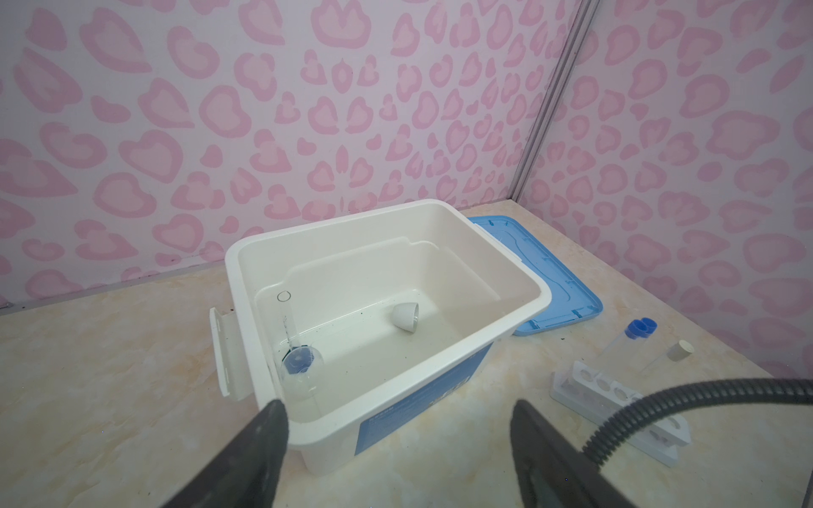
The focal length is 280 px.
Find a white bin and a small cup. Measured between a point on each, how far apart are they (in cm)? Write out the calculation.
White bin: at (360, 263), depth ~ 44.3 cm
Small cup: at (405, 313), depth ~ 47.9 cm
Gap across the image ~ 10.7 cm
Depth gap = 47.9 - 44.3 = 3.6 cm
Total distance = sqrt(gap across the image**2 + depth gap**2) = sqrt(10.7**2 + 3.6**2) = 11.3 cm
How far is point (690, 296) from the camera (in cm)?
63.8
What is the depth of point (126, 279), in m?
0.502
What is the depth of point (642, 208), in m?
0.681
